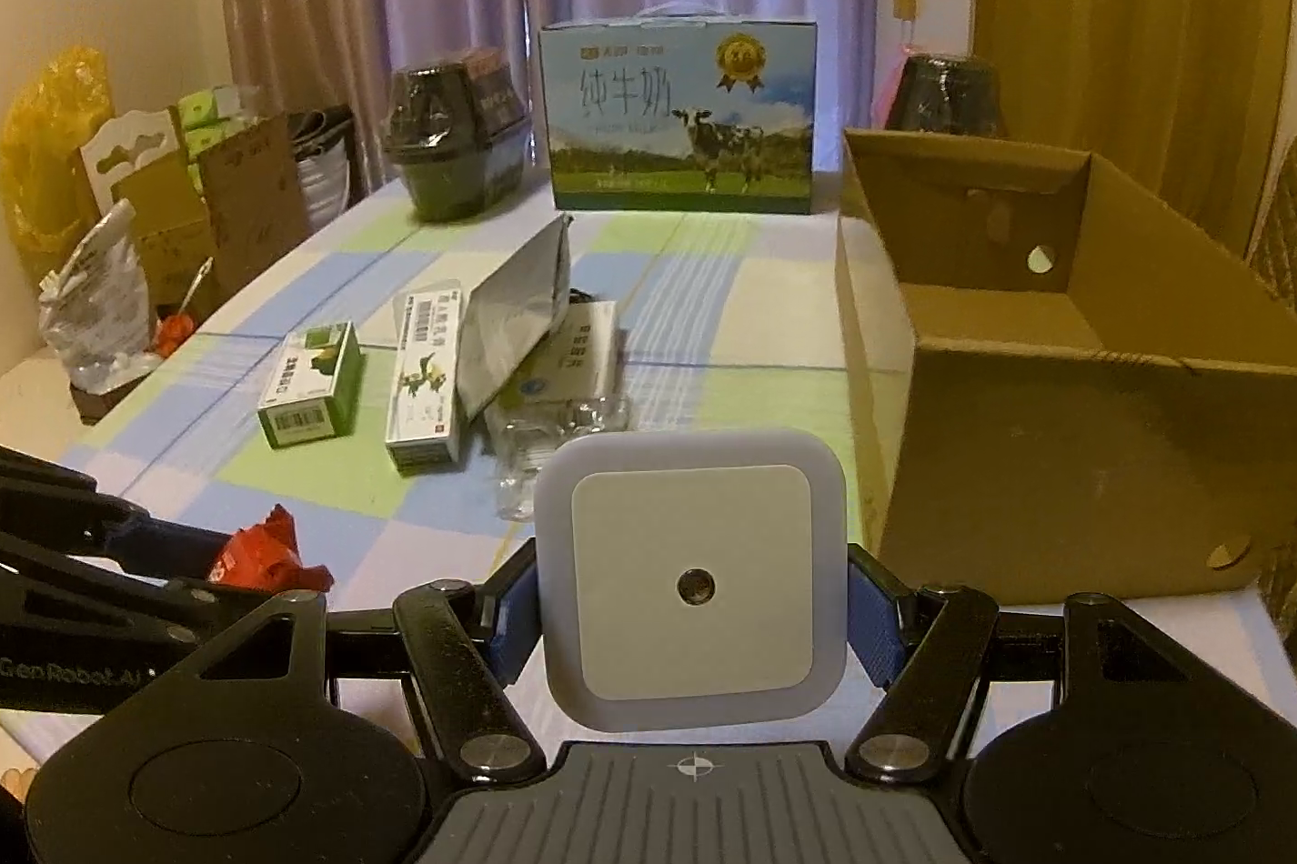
> If only a small saucer is free to put one down on, which would fit on it more easily, the blue cow-printed milk carton at 683,110 or the white square night-light plug?
(1) the white square night-light plug
(2) the blue cow-printed milk carton
(1)
> Suppose you set the blue cow-printed milk carton at 683,110 and the white square night-light plug one over the other. Which one could fully conceal the other beneath it, the white square night-light plug or the blue cow-printed milk carton at 683,110?
(1) the white square night-light plug
(2) the blue cow-printed milk carton
(2)
